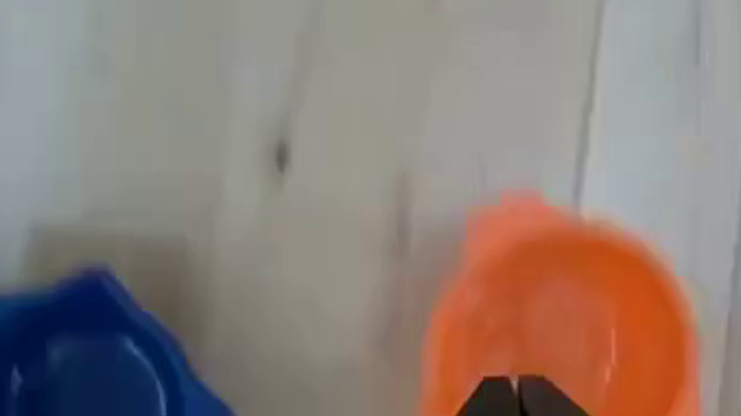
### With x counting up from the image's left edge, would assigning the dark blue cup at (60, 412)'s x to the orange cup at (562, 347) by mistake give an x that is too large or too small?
too small

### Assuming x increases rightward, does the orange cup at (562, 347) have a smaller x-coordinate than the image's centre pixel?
no

